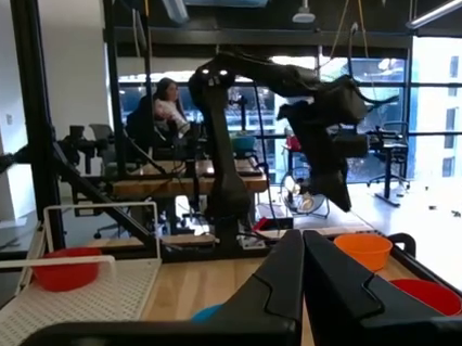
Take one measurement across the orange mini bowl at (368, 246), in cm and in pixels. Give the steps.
Physical span ≈ 9.7 cm
Opposite edges: (349, 234), (386, 260)
Apparent span = sqrt((386 - 349)^2 + (260 - 234)^2) = 45 px
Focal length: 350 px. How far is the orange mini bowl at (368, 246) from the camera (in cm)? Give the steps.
Distance = focal length * physical span / apparent span = 350 * 9.7 / 45 = 75.4 cm
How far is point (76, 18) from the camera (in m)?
3.782
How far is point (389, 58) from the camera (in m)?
5.003
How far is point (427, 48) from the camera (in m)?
4.999
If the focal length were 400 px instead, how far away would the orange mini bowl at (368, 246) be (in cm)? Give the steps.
Distance = focal length * physical span / apparent span = 400 * 9.7 / 45 = 86.2 cm
